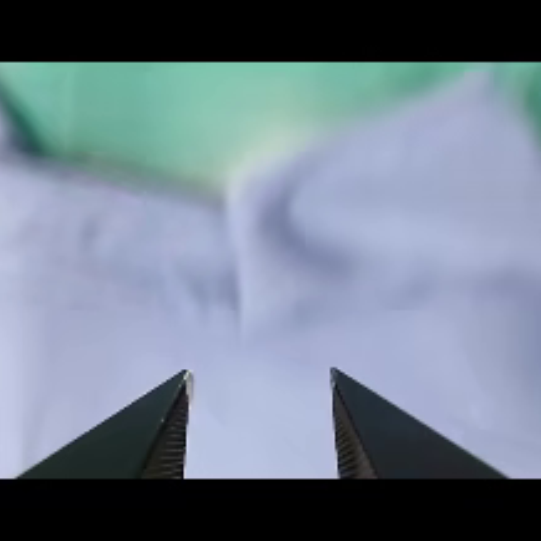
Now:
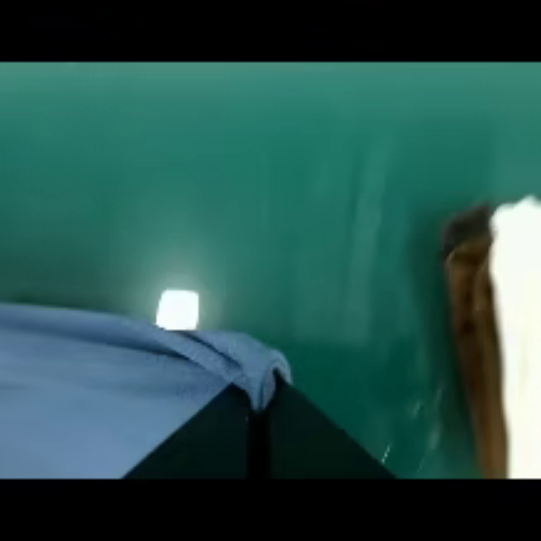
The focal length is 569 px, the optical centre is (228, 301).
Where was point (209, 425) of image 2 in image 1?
on the gripper
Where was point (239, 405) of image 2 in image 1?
on the gripper
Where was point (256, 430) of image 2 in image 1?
on the gripper
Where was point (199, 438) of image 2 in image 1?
on the gripper
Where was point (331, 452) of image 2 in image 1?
on the gripper
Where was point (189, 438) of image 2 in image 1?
on the gripper
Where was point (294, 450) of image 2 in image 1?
on the gripper
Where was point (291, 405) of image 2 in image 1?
on the gripper
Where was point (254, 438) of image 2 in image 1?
on the gripper
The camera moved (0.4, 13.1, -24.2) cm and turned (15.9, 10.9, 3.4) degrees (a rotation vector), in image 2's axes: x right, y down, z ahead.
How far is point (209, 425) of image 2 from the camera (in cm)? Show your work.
Match in image 1: it moves with the camera, so can't triangulate
Estimated depth ≈ 12.7 cm
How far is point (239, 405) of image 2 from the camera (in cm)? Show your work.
Match in image 1: it moves with the camera, so can't triangulate
Estimated depth ≈ 14.0 cm
